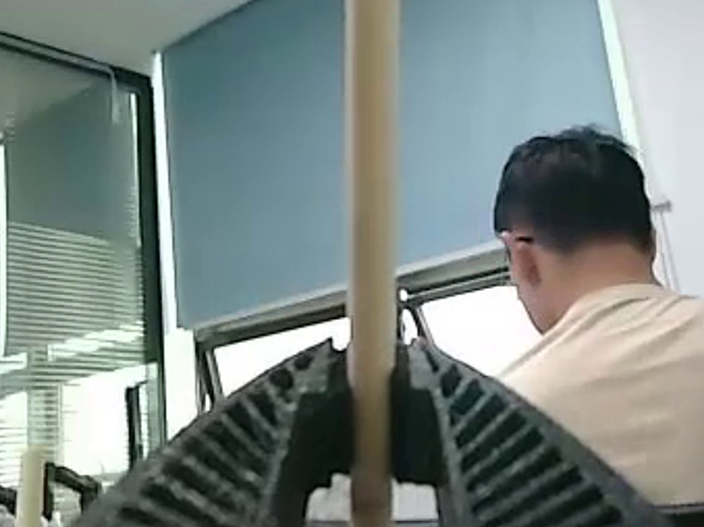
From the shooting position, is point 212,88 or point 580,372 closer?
point 580,372

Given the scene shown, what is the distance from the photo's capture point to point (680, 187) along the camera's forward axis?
6.396 feet

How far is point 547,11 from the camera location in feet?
7.37

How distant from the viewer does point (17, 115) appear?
2997mm

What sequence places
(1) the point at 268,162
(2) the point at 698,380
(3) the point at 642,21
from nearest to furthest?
(2) the point at 698,380 < (3) the point at 642,21 < (1) the point at 268,162

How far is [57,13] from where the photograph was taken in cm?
294.1

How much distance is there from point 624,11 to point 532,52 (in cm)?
25.8

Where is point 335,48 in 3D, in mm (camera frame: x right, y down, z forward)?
(-50, -627, 2730)

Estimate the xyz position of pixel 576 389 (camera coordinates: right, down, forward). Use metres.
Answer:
(0.209, 0.118, 0.876)

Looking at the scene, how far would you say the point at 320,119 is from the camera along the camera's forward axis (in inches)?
107.71

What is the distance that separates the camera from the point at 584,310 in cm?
94.1

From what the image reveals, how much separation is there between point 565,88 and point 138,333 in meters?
1.61

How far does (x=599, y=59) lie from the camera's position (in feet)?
7.00

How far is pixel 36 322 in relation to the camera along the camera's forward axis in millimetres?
2902

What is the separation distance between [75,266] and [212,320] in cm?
46.2

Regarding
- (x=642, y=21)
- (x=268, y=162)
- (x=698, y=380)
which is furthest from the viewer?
(x=268, y=162)

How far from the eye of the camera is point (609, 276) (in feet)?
3.18

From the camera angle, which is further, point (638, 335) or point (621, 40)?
point (621, 40)

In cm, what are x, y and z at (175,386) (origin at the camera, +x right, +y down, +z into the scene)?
(-54.3, 38.0, 302.0)

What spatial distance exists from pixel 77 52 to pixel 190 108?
1.356 ft

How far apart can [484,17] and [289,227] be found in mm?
834

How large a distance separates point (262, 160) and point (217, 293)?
42.8 centimetres

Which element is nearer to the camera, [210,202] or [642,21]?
[642,21]
